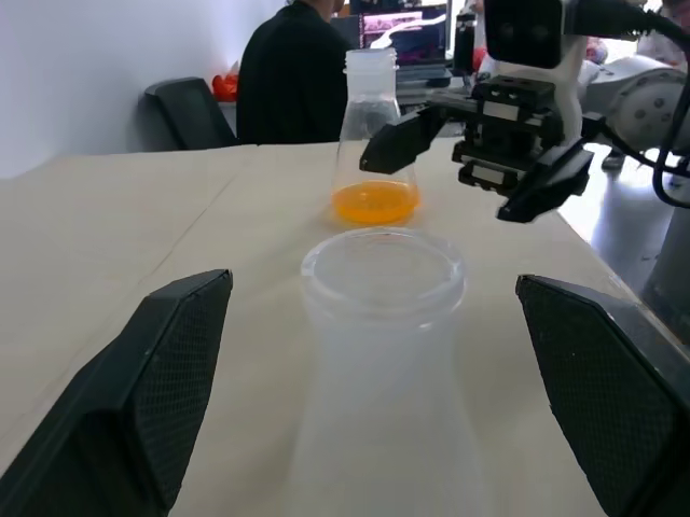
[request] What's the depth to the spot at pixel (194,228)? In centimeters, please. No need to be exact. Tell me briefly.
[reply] The depth is 47 cm.
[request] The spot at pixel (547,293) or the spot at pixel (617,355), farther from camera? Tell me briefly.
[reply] The spot at pixel (547,293) is deeper.
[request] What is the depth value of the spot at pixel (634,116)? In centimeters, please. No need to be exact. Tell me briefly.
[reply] Looks like 29 cm.
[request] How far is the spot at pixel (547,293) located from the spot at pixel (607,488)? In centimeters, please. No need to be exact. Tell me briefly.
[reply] Close to 4 cm.
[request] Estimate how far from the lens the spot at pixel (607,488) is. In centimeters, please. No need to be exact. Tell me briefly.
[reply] Somewhere near 7 cm.
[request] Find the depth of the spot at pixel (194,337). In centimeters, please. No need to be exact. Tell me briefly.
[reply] I'd estimate 8 cm.
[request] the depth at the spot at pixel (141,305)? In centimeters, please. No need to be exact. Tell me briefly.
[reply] About 7 cm from the camera.
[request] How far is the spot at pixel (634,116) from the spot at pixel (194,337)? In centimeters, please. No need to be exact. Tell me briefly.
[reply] Approximately 33 cm.
